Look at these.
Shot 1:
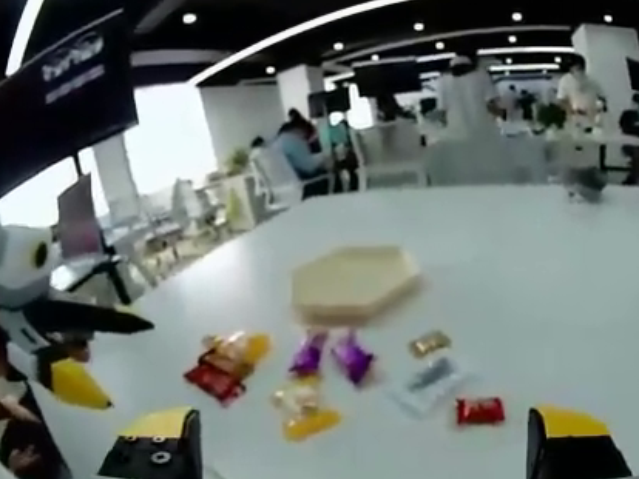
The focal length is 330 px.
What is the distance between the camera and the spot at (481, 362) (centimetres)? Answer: 28.9 cm
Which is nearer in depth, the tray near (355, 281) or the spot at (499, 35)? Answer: the tray near (355, 281)
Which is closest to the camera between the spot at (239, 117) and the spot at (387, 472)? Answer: the spot at (387, 472)
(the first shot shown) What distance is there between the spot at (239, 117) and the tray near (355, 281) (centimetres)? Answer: 612.6 cm
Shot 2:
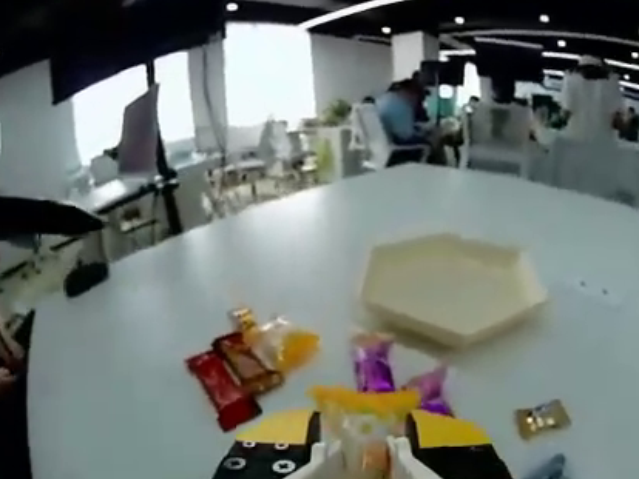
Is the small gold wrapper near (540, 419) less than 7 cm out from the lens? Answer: no
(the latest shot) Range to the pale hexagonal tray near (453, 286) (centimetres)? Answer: 35.8 cm
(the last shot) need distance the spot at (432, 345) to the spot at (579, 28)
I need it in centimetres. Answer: 601.1 cm
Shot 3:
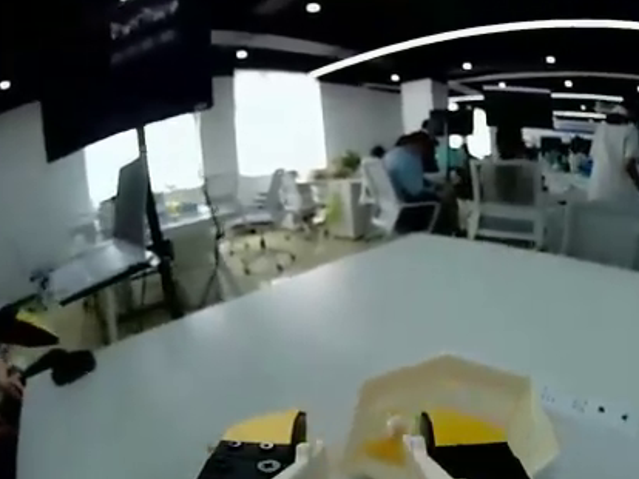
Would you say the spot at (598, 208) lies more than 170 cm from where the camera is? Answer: no
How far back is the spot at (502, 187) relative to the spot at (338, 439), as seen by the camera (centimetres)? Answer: 138.7 cm
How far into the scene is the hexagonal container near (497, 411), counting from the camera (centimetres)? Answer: 27.7 cm
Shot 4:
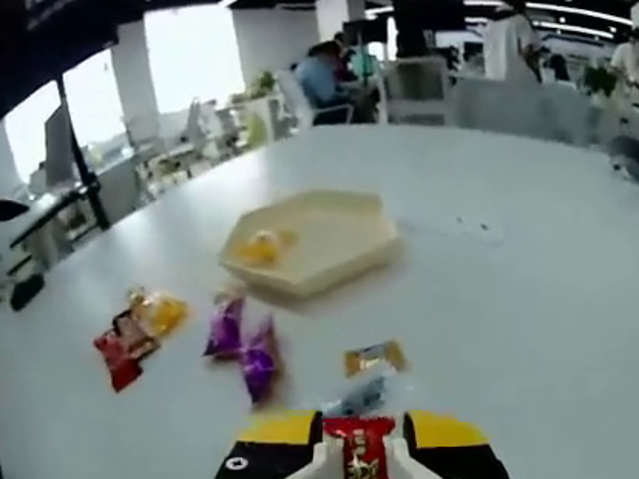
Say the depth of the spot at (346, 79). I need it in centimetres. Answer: 371.7 cm
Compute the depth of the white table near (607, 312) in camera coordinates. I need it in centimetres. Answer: 21.0 cm
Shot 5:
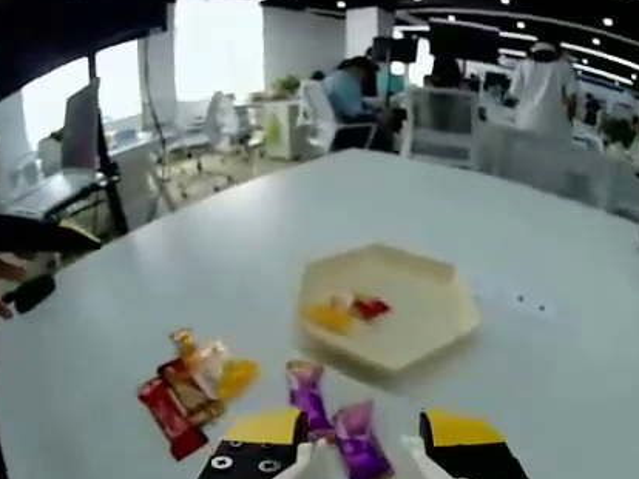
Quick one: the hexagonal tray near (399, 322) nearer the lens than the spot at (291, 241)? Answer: yes
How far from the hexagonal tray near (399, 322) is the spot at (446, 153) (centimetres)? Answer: 180.7 cm
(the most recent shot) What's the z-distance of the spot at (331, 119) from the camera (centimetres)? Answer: 228.0 cm
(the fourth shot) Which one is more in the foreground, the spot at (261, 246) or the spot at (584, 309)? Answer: the spot at (584, 309)
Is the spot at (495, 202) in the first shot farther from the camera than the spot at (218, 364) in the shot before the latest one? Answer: yes
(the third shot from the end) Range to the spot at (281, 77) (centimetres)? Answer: 512.6 cm
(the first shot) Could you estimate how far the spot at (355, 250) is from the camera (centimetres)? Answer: 59.3 cm
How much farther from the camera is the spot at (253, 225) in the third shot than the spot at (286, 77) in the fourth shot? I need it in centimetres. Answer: 104.3 cm
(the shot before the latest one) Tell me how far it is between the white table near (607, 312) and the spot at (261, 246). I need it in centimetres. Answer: 37.3 cm
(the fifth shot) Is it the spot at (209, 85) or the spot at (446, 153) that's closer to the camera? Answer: the spot at (446, 153)
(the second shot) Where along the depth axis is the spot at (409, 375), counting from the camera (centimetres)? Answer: 25.0 cm
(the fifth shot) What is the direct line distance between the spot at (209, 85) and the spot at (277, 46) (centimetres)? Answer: 154.5 cm
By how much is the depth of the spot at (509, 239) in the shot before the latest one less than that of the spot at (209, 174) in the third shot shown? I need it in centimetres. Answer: 426.9 cm
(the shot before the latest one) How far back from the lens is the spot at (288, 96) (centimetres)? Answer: 244.1 cm
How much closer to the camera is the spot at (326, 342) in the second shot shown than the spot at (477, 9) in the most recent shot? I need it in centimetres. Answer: 392.1 cm
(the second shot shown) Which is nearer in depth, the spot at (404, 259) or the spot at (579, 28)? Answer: the spot at (404, 259)
